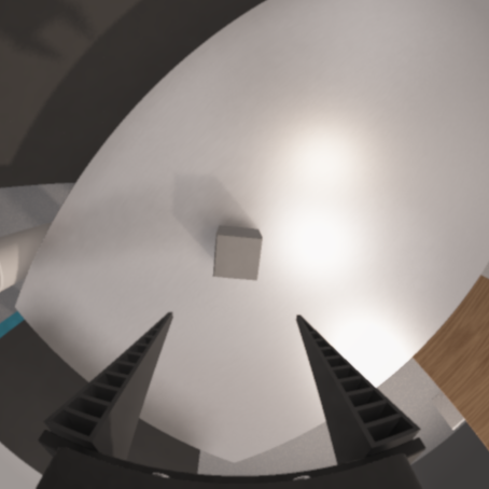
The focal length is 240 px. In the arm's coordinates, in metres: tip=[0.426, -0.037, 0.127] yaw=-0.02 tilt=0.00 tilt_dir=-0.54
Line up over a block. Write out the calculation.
Block: at (237, 252)
Spot straight below the gripper: (235, 271)
Offset right in the picture: about 0.002 m
Offset up in the picture: about 0.018 m
Picture right, in the arm's axes = (cos(yaw), sin(yaw)) = (cos(-0.02), sin(-0.02)) = (1.000, -0.020)
Picture up, in the arm's axes = (-sin(yaw), cos(yaw)) = (0.020, 1.000)
Move = offset right * picture right + offset up * picture up = 0.002 * (1.000, -0.020) + 0.018 * (0.020, 1.000) = (0.002, 0.018) m
Goal = tip + move = (0.426, -0.037) + (0.002, 0.018) = (0.428, -0.019) m
Distance to move = sqrt(0.002^2 + 0.018^2) = 0.018 m
Lined up to begin with (within 0.02 m)? 0.018 < 0.02, so yes
